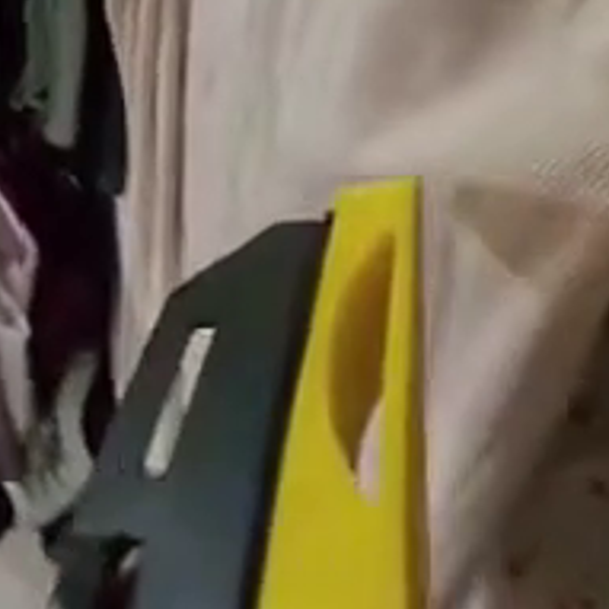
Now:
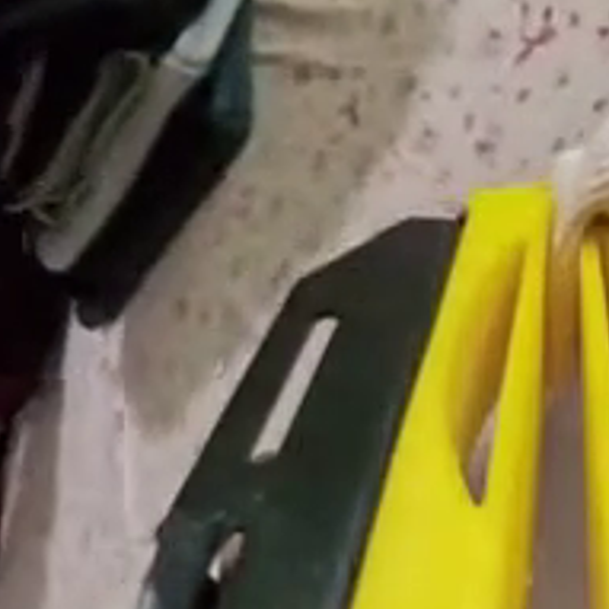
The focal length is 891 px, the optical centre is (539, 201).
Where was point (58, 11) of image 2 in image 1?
out of view
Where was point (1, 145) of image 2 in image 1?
out of view
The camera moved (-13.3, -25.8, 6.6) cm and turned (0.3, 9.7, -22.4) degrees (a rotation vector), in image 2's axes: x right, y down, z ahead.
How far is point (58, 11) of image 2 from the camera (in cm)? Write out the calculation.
Same point in image 1: out of view, so can't triangulate
Depth by eye: about 38.5 cm
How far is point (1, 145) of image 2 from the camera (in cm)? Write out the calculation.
Same point in image 1: out of view, so can't triangulate
Depth by eye: about 45.5 cm
